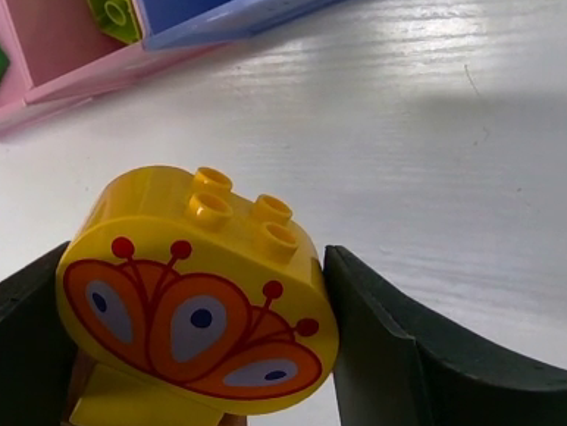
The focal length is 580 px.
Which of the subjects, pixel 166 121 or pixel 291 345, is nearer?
pixel 291 345

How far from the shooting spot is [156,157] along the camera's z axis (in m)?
0.315

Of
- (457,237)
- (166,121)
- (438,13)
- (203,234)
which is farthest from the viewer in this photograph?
(166,121)

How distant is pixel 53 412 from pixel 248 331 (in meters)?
0.045

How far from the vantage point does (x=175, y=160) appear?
31.0 cm

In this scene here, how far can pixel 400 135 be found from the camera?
0.250m

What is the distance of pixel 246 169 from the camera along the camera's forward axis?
290mm

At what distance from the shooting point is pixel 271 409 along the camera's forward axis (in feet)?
0.437

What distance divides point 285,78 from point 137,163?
0.108 metres

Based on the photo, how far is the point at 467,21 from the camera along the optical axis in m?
0.224

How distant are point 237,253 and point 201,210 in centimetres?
1.1

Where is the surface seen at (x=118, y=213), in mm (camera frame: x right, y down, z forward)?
(-33, 0, 114)

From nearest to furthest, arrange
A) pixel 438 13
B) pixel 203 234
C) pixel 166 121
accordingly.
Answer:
1. pixel 203 234
2. pixel 438 13
3. pixel 166 121

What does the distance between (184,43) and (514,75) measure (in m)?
0.126

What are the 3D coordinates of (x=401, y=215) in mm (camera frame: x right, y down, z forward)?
(51, 1, 260)

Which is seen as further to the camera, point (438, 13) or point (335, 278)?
point (438, 13)

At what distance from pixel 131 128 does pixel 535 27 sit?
20.6 cm

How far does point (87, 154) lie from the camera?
0.340m

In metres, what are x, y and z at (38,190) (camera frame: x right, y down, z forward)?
(-0.164, -0.015, 0.371)

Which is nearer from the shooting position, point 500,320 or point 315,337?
point 315,337

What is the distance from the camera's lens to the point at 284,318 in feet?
0.398

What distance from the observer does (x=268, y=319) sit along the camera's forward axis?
121 mm
